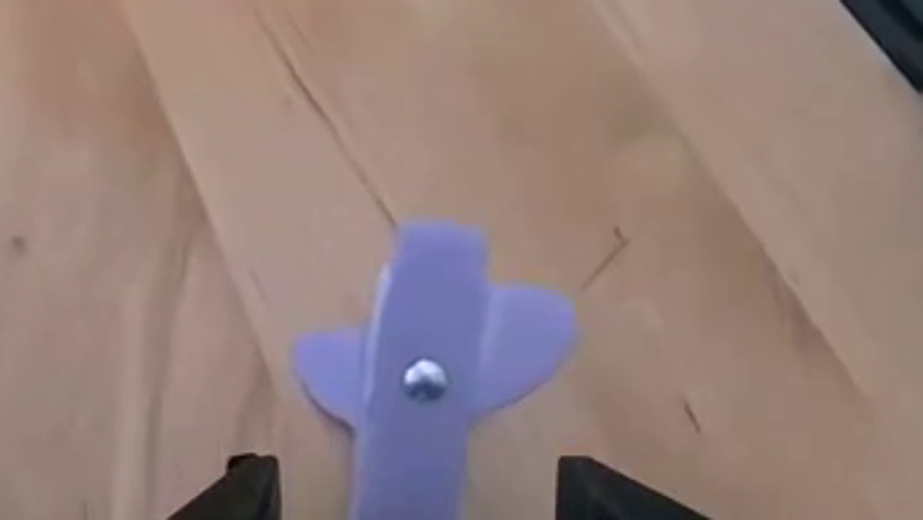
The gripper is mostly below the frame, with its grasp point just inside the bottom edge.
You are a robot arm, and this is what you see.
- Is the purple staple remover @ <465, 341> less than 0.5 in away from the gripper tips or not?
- no
